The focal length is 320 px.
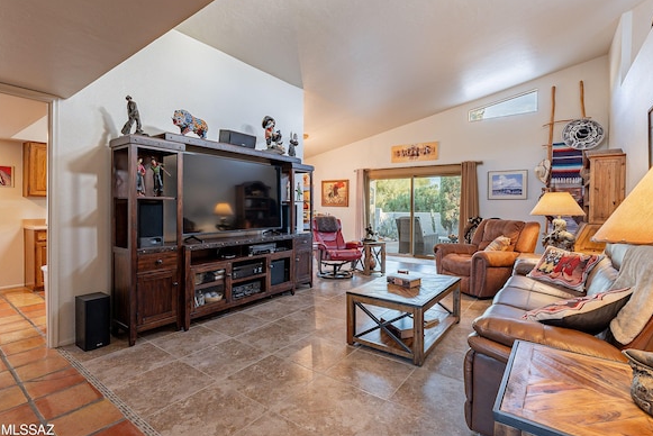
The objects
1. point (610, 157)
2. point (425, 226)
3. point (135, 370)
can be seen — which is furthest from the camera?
point (425, 226)

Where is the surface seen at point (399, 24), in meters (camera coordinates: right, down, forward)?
(0.76, -2.04, 3.37)

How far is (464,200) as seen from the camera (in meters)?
6.51

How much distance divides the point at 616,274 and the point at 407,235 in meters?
5.36

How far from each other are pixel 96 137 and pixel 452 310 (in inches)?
155

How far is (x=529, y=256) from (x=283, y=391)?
341cm

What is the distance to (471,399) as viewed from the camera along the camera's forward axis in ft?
5.44

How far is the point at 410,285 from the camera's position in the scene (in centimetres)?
285

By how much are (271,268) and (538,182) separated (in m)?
5.08

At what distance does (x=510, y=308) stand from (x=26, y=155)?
623 centimetres

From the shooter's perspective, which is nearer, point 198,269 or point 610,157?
point 198,269

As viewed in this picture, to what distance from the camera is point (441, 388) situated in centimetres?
214

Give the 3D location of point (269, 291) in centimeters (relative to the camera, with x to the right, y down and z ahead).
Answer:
(-70, 88, 387)

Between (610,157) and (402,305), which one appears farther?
(610,157)

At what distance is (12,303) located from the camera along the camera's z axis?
12.3ft

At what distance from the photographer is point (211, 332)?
9.82ft

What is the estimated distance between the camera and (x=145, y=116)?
3.13 metres

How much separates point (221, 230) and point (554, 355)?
3.09 meters

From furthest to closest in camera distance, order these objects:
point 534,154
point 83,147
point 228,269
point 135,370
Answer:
point 534,154 > point 228,269 > point 83,147 > point 135,370

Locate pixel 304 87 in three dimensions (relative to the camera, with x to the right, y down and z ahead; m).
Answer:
(-0.34, -1.96, 4.77)

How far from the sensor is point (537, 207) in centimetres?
376

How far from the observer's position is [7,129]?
12.8 ft

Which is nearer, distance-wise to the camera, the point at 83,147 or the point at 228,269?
the point at 83,147
